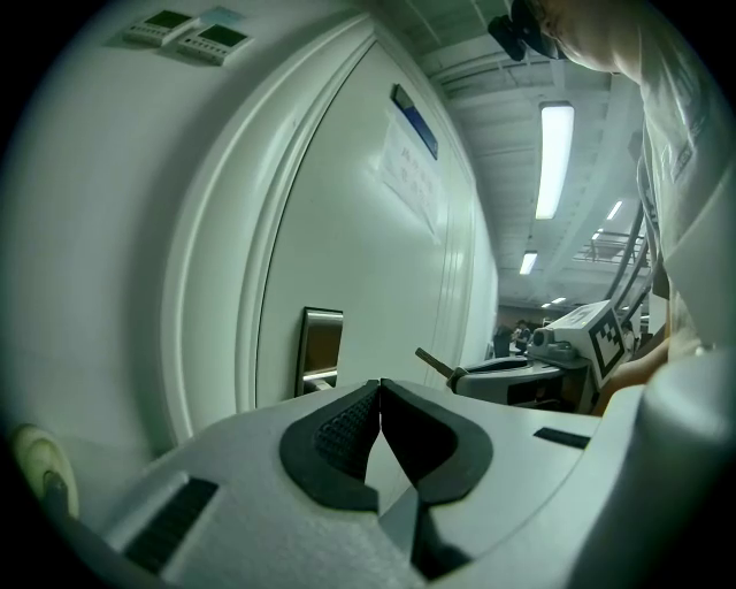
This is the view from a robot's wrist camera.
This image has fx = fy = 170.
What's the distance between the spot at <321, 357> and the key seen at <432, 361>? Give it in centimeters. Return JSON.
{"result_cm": 16.8}
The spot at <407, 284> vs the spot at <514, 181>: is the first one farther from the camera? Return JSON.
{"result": false}
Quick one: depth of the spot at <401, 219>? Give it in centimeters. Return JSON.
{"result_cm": 39.8}
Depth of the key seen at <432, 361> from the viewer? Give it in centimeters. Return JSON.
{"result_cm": 16.9}
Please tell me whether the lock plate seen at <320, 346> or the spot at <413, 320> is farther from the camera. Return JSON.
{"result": "spot at <413, 320>"}
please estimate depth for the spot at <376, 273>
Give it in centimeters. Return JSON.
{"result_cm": 34.8}
